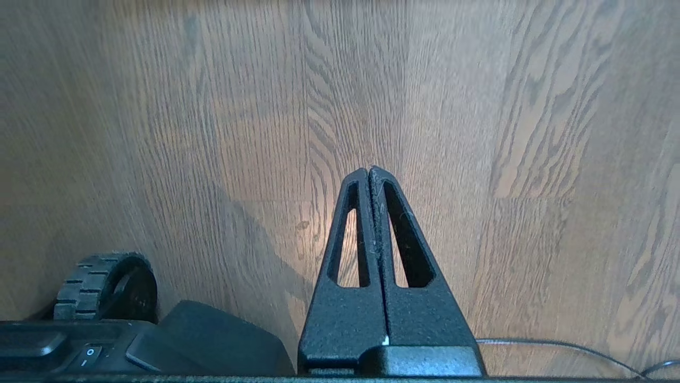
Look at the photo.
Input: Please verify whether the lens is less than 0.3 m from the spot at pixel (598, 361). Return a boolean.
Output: false
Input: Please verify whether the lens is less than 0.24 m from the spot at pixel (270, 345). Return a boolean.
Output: false
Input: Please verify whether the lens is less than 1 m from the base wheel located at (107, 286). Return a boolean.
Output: true
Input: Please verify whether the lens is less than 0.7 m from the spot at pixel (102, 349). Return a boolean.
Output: true
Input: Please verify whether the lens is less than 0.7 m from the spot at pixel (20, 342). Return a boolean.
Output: true
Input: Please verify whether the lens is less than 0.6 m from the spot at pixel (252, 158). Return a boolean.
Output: true
